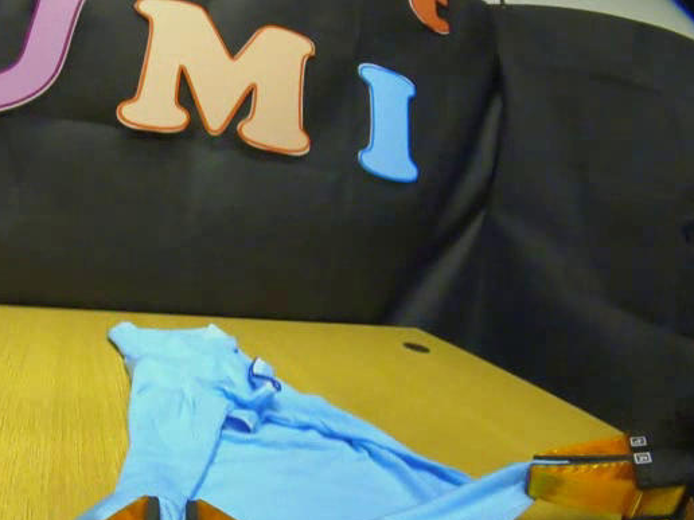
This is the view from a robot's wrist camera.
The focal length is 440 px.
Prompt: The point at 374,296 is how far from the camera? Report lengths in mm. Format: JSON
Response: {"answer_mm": 909}

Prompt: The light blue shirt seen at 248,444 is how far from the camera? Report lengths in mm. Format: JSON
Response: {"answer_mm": 312}

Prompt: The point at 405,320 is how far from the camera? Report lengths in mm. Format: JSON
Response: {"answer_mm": 985}

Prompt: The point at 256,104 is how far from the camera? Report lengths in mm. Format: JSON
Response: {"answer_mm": 674}

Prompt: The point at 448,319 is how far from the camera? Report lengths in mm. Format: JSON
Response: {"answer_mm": 1058}

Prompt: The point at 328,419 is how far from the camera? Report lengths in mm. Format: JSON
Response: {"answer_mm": 370}

